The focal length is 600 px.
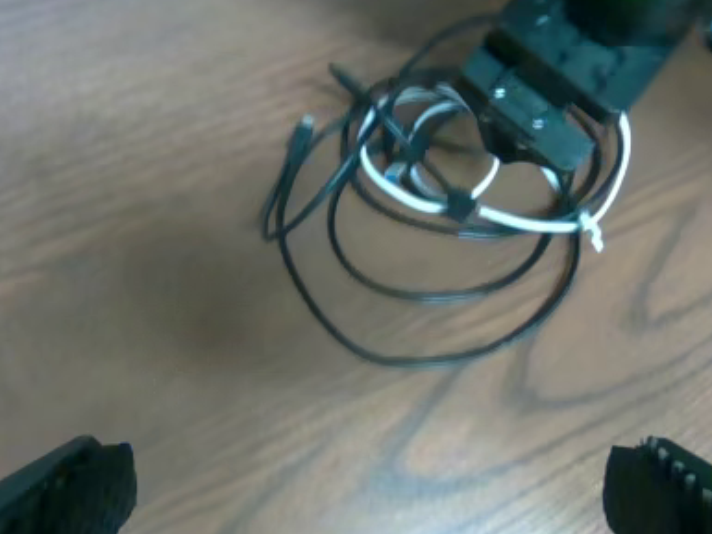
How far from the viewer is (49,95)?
0.433 m

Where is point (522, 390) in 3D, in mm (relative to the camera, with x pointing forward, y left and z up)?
(363, -101, -75)

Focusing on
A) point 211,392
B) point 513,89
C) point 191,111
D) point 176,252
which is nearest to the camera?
point 513,89

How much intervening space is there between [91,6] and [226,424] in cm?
34.0

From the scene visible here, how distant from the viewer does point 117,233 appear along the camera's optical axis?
1.294ft

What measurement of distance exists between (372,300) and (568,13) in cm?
20.4

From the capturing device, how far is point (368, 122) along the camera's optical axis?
0.427 meters

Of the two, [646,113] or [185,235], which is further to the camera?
[646,113]

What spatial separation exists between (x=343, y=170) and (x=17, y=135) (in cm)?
22.7

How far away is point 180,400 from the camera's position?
35.6cm

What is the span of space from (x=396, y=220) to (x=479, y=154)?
8.1 centimetres

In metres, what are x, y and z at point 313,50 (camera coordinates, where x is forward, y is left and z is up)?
(0.455, 0.032, 0.164)

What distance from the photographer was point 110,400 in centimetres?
35.5

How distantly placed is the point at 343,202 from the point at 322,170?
28 mm

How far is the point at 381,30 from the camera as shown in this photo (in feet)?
1.526

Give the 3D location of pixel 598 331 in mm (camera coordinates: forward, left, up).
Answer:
(378, -155, -41)

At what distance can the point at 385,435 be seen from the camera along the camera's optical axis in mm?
351

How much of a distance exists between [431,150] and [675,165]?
0.179 meters

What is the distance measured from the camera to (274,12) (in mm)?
468

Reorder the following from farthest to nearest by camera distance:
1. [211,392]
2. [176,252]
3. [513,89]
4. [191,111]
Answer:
1. [191,111]
2. [176,252]
3. [211,392]
4. [513,89]

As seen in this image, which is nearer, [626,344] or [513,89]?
[513,89]

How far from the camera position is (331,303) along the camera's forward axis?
0.380 m

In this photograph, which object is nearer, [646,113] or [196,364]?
[196,364]
